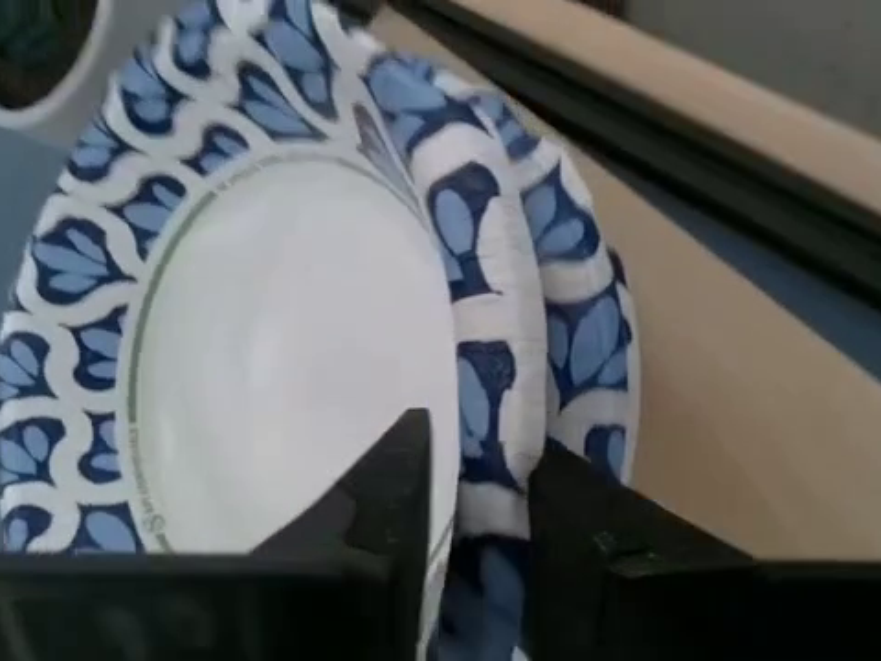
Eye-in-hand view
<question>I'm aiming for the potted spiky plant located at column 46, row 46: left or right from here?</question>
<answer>Left.</answer>
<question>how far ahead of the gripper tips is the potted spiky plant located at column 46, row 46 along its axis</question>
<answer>~16.6 cm.</answer>
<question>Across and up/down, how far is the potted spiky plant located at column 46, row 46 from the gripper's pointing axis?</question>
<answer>15.3 cm to the left, then 8.0 cm up.</answer>
